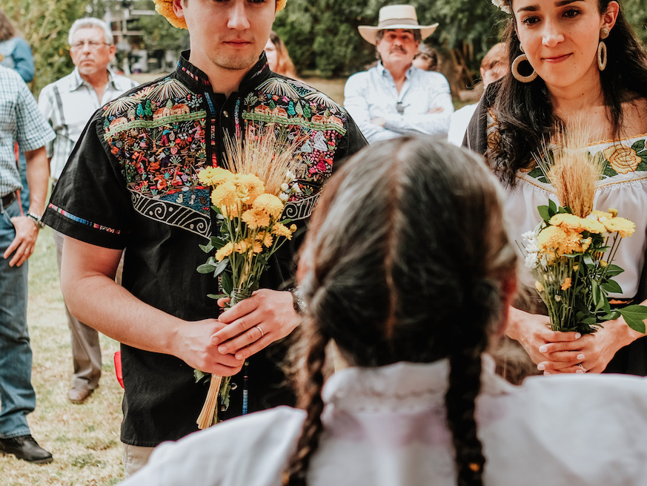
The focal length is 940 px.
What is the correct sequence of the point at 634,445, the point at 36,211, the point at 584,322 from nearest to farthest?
the point at 634,445 → the point at 584,322 → the point at 36,211

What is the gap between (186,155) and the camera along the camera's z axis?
2.66 meters

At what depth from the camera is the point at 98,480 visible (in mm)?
5446

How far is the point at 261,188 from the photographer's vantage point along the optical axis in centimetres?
244

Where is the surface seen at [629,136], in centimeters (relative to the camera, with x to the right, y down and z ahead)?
(92, -32, 276)

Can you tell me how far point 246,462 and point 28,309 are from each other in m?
8.35

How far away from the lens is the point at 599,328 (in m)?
2.56

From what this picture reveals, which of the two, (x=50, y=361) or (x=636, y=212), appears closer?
(x=636, y=212)

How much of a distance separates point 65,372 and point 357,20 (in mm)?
19647

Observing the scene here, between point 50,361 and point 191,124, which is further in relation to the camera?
point 50,361

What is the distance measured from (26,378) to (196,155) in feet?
12.6

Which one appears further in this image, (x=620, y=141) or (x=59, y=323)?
(x=59, y=323)

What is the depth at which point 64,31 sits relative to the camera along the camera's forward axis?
16.5 metres

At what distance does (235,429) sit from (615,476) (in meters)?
0.50

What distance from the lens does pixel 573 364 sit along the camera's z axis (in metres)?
2.49

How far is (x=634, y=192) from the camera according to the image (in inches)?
107

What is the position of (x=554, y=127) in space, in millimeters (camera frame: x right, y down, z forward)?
(717, -356, 2865)

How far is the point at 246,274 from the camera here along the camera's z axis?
251 cm

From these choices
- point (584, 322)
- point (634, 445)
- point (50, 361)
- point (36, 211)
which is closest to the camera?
point (634, 445)

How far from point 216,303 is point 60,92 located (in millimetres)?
4952

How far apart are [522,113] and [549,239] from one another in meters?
0.64

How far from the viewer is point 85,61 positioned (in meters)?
6.99

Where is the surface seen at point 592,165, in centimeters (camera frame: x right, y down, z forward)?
(77, -22, 265)
